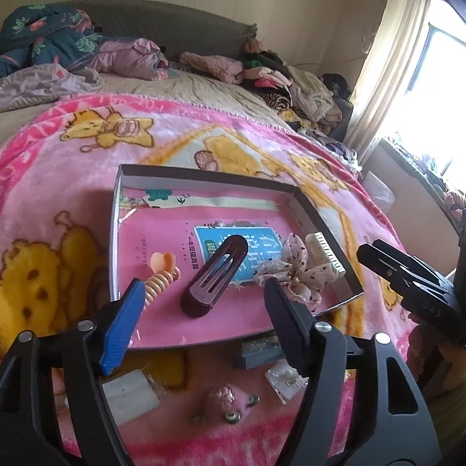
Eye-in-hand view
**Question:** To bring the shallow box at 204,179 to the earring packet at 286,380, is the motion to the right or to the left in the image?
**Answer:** Right.

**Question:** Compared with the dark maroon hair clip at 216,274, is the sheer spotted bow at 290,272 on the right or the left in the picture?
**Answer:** Right.

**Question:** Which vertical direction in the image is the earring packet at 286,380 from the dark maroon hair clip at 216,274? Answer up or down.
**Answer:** Down.

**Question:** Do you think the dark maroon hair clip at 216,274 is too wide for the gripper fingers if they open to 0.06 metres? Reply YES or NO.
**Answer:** NO.

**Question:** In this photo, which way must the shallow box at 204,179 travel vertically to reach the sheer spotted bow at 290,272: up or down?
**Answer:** Down.

